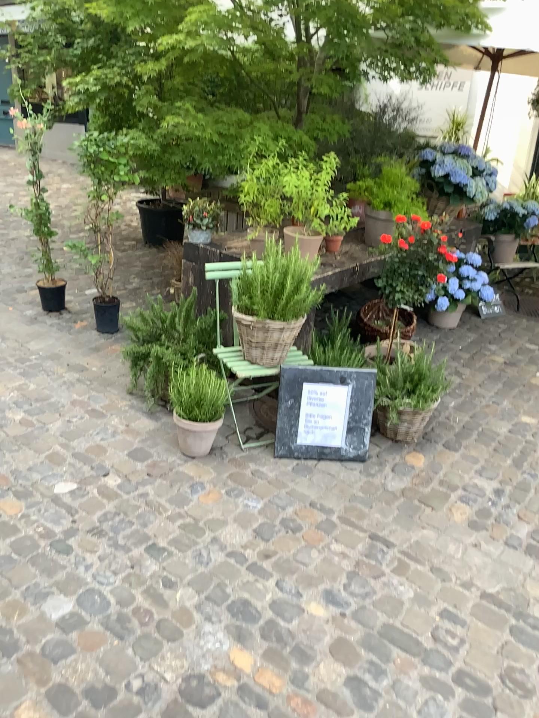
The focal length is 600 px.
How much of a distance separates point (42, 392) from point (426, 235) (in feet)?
7.06

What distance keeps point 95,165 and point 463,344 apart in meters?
2.81

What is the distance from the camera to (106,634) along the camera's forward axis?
1782 millimetres

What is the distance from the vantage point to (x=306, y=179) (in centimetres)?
294

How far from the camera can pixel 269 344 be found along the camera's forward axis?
9.14ft

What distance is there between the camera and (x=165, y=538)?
2.19 metres

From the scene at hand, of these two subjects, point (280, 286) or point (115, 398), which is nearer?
point (280, 286)

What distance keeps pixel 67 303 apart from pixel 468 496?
128 inches

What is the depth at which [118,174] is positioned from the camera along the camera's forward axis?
3.77 m

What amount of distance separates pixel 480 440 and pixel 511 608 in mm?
1158

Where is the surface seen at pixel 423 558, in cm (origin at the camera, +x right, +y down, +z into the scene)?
(58, 78, 225)

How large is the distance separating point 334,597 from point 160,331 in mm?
1759

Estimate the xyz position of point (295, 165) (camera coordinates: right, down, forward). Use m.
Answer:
(0.14, -0.99, 3.18)

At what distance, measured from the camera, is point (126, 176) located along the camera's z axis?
12.7ft

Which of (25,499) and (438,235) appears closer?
(25,499)

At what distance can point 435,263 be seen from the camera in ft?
10.0

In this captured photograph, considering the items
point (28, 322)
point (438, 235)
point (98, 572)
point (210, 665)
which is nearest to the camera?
point (210, 665)

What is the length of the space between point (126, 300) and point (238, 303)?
2.10 metres

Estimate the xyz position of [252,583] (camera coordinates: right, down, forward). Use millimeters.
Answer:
(-53, 788, 2023)

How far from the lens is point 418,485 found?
2.70 metres

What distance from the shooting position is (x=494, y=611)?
6.67ft

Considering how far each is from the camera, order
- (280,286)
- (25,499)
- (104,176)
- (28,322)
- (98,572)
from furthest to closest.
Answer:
(28,322) > (104,176) > (280,286) > (25,499) > (98,572)

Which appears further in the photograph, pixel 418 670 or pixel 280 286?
pixel 280 286
